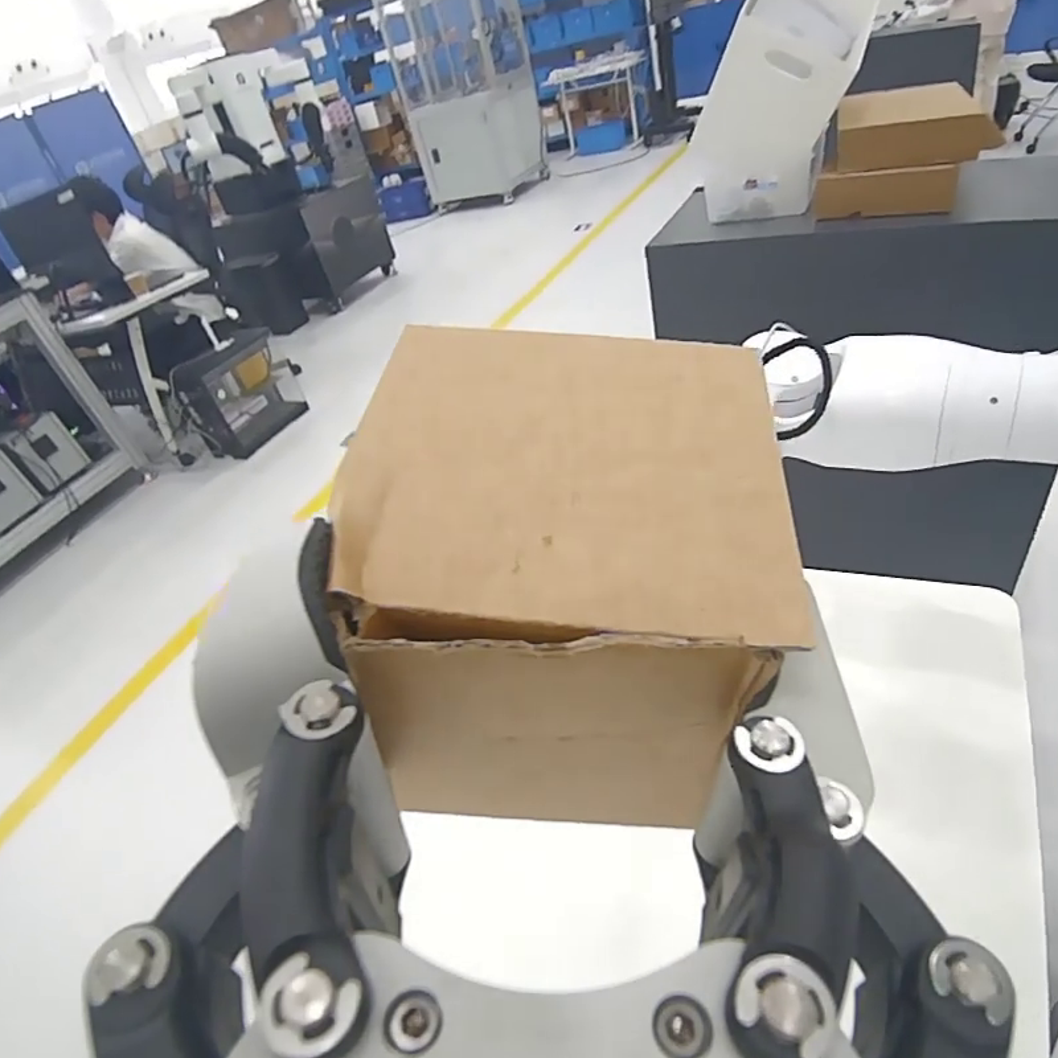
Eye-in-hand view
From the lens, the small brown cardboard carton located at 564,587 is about 10.0 cm away.
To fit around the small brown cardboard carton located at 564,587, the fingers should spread 7.5 cm.
